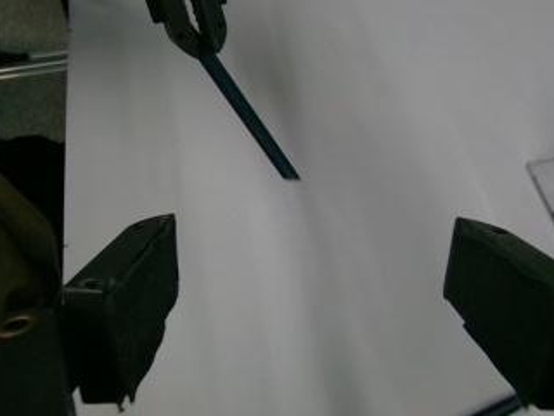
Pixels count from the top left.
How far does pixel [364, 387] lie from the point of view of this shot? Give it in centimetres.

20.6 cm

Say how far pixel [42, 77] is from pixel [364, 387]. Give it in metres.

1.230 m

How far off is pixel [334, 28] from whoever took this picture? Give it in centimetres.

31.8 cm

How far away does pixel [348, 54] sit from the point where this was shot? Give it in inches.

12.1 in

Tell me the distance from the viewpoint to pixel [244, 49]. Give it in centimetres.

30.8 cm

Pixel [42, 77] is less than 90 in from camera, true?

Yes

